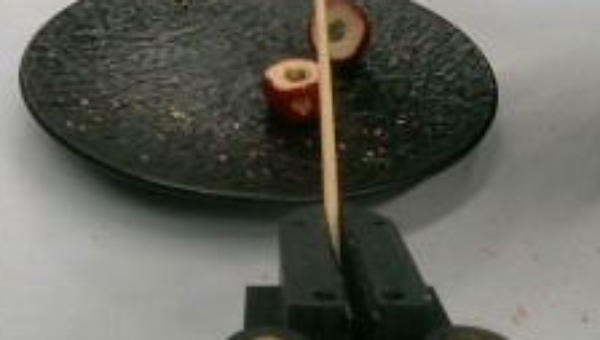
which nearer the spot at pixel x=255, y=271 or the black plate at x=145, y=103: The spot at pixel x=255, y=271.
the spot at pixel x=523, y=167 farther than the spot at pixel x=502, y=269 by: 50 millimetres.
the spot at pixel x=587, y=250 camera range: 216 millimetres.
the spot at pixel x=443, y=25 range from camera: 309 millimetres.
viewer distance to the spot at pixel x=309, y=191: 196 millimetres.
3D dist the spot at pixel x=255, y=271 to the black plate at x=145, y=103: 98 millimetres.
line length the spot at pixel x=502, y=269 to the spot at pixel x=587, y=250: 37 millimetres.
